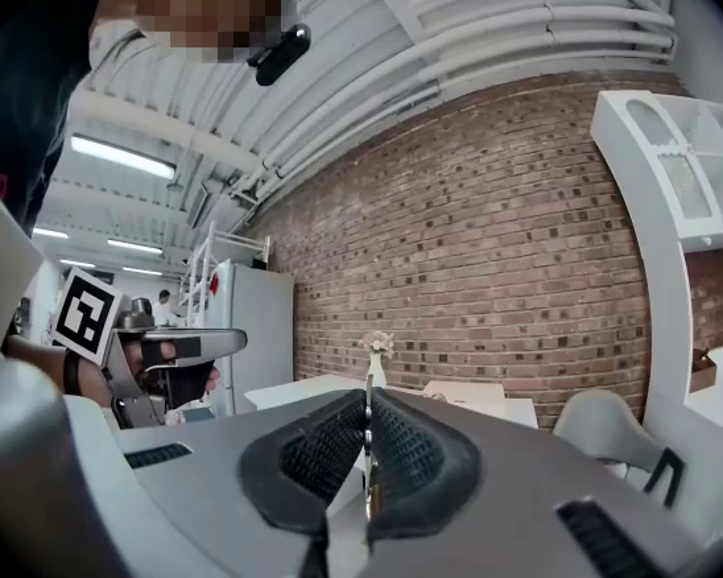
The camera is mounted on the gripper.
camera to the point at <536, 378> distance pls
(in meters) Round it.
about 0.67 m
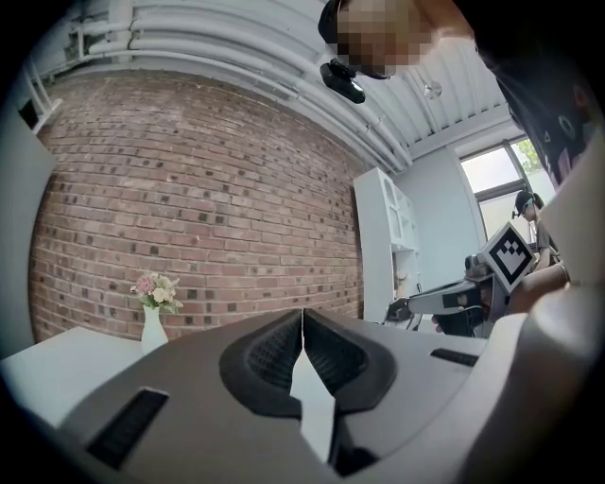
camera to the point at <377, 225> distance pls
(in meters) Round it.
about 1.09 m
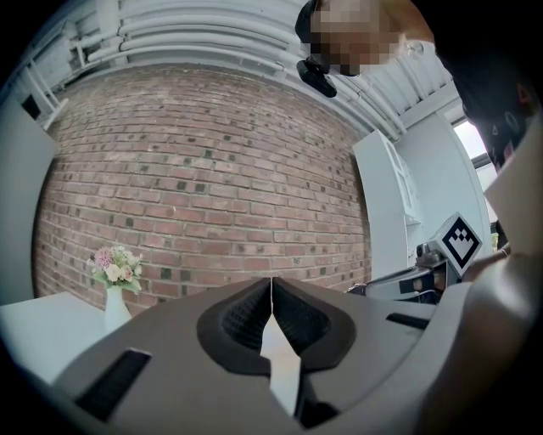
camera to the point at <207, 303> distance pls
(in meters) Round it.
about 0.06 m
